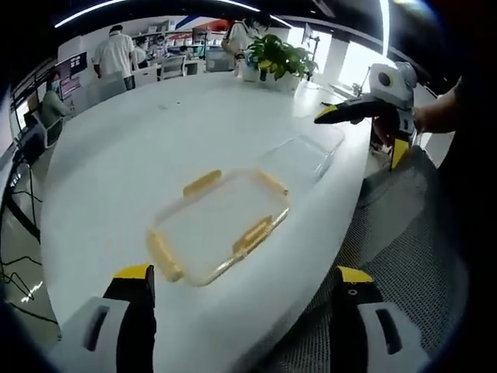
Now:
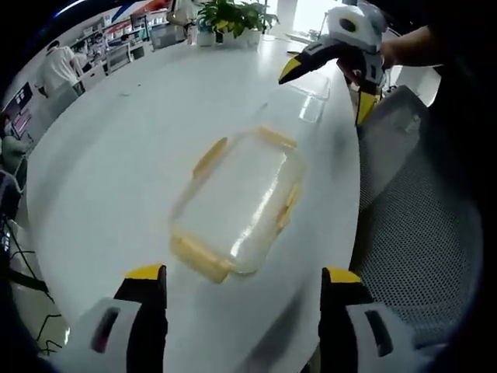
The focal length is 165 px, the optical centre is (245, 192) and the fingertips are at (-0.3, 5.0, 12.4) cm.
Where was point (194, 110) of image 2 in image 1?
[212, 140]
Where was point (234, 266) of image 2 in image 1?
[185, 272]
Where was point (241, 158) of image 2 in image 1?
[231, 191]
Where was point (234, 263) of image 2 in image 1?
[186, 271]
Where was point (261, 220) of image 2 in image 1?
[225, 246]
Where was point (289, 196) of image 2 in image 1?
[251, 231]
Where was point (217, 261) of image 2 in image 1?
[174, 264]
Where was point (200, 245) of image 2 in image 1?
[168, 247]
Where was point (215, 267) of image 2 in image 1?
[171, 268]
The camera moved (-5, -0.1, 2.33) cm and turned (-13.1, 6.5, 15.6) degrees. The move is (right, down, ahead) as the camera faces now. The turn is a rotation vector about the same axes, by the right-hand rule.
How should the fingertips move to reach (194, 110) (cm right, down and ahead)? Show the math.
Same point in image 1: (212, 140)
Lens distortion: too large to triangulate
Depth by eye ≈ 26.3 cm
Right of the camera ≈ -9.3 cm
Down from the camera ≈ -14.9 cm
From the fingertips = (right, down, depth) - fingertips = (-9.3, -14.9, 26.3) - (-0.3, 5.0, 12.4) = (-9.0, -19.9, 13.9) cm
If I closed now, would that point be between the fingertips? no
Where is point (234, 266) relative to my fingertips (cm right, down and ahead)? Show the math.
Same point in image 1: (185, 272)
Lens distortion: too large to triangulate
Depth by eye ≈ 14.8 cm
Right of the camera ≈ -1.1 cm
Down from the camera ≈ 7.1 cm
From the fingertips = (right, down, depth) - fingertips = (-1.1, 7.1, 14.8) - (-0.3, 5.0, 12.4) = (-0.8, 2.1, 2.4) cm
If I closed now, would that point be between the fingertips? no
